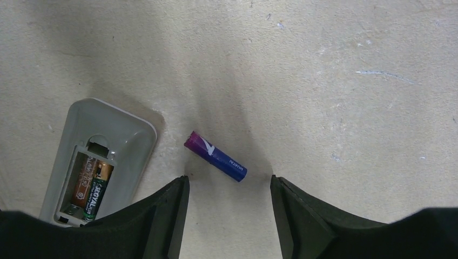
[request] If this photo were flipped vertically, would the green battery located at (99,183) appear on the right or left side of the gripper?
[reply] left
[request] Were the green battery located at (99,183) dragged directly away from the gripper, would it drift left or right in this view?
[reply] left
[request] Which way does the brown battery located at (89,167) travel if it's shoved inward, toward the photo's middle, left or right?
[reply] right
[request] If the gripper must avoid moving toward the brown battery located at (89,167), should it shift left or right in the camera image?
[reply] right
